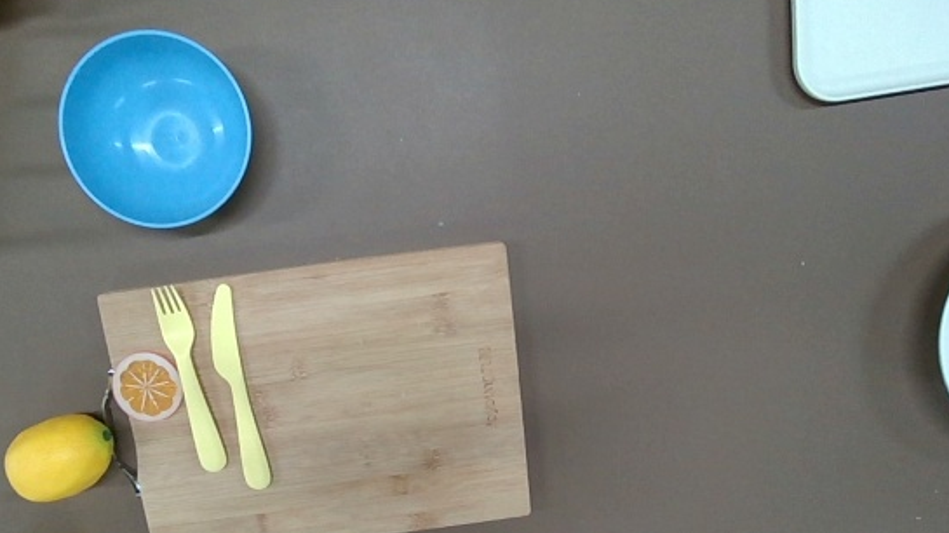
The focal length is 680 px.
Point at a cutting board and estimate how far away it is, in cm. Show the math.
Pixel: (349, 389)
Opposite edges: (115, 429), (518, 379)
Size in the image = sqrt((518 - 115)^2 + (429 - 379)^2) = 406 px
Real size ≈ 34.1 cm
Distance = focal length * real size / size in the image = 680 * 34.1 / 406 = 57.1 cm
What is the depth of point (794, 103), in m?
0.54
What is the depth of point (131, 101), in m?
0.50
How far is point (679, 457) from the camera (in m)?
0.59
